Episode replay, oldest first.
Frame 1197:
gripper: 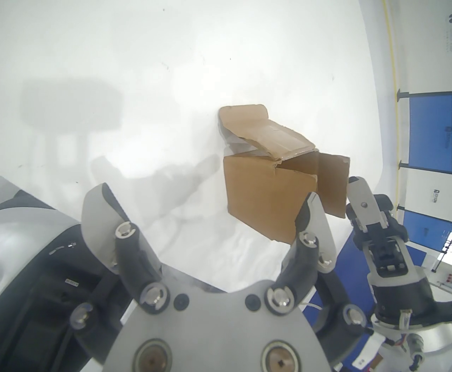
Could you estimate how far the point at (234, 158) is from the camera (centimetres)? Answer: In this image, the depth of the point at (234, 158) is roughly 19.7cm.
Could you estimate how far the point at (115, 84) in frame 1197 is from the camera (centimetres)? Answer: Relative to the camera, the point at (115, 84) in frame 1197 sits at a depth of 14.1cm.
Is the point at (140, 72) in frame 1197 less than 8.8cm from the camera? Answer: No
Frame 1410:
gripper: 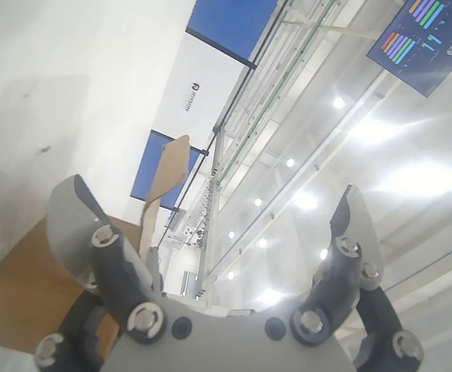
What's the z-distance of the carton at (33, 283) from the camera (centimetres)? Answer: The carton at (33, 283) is at a depth of 12.5cm.
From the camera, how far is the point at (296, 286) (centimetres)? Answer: The camera's distance to the point at (296, 286) comes out to 488.2cm.
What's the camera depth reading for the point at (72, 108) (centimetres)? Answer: The point at (72, 108) appears at a camera distance of 13.9cm.
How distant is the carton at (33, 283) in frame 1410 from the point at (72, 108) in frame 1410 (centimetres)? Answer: Measured point to point, the point at (72, 108) in frame 1410 and the carton at (33, 283) in frame 1410 are 10.8cm apart.
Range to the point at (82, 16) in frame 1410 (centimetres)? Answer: The camera's distance to the point at (82, 16) in frame 1410 comes out to 10.6cm.
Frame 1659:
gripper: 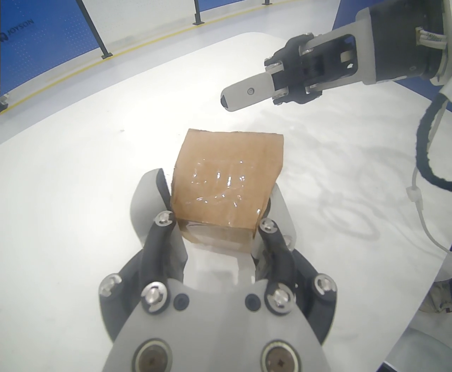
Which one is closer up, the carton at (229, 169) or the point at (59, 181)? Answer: From the camera's viewpoint, the closer of the carton at (229, 169) and the point at (59, 181) is the carton at (229, 169).
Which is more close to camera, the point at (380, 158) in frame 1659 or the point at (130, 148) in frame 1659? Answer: In the depth comparison of the point at (380, 158) in frame 1659 and the point at (130, 148) in frame 1659, the closer one is the point at (380, 158) in frame 1659.
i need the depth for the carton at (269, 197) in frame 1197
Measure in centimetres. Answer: From where the picture was taken, the carton at (269, 197) in frame 1197 is about 17.3cm away.
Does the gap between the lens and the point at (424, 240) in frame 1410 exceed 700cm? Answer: No
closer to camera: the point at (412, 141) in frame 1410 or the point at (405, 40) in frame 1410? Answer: Of the point at (412, 141) in frame 1410 and the point at (405, 40) in frame 1410, nearest the camera position is the point at (405, 40) in frame 1410.
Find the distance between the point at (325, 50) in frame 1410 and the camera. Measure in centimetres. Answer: Looking through the camera, the point at (325, 50) in frame 1410 is about 468.3cm away.
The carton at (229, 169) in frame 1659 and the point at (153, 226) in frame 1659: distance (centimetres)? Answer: The distance from the carton at (229, 169) in frame 1659 to the point at (153, 226) in frame 1659 is 6.2cm.
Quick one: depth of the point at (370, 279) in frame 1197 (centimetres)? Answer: As far as I can tell, the point at (370, 279) in frame 1197 is 16.8cm from the camera.
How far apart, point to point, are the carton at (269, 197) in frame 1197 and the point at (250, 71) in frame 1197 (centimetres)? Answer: The segment joining the carton at (269, 197) in frame 1197 and the point at (250, 71) in frame 1197 has a length of 15.7cm.
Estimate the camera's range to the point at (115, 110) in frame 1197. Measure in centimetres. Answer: Seen from the camera, the point at (115, 110) in frame 1197 lies at a depth of 14.6cm.
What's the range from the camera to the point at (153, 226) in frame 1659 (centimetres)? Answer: The distance between the lens and the point at (153, 226) in frame 1659 is 8.6cm.
